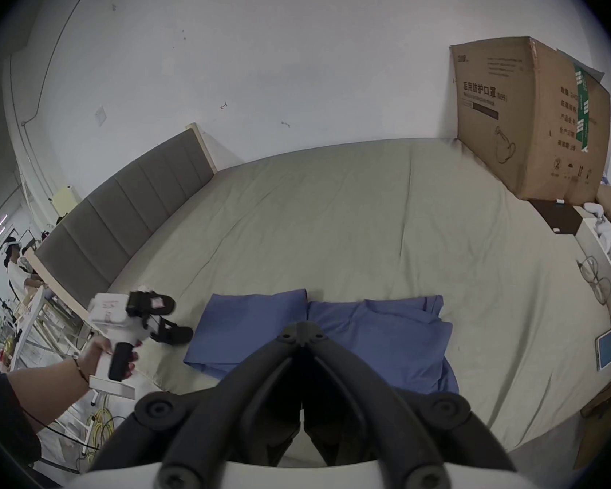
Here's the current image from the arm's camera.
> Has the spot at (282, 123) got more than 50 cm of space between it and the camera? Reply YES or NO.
YES
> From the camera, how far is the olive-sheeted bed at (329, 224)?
It's roughly 53 cm from the lens.
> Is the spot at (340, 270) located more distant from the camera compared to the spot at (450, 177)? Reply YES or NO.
NO
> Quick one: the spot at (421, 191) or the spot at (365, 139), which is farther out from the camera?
It's the spot at (365, 139).
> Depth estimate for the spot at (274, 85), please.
That's 86 cm.
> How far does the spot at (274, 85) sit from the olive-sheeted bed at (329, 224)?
They're about 87 cm apart.
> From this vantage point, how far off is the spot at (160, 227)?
The depth is 86 cm.
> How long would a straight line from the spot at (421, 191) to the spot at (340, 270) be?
Roughly 36 cm in a straight line.
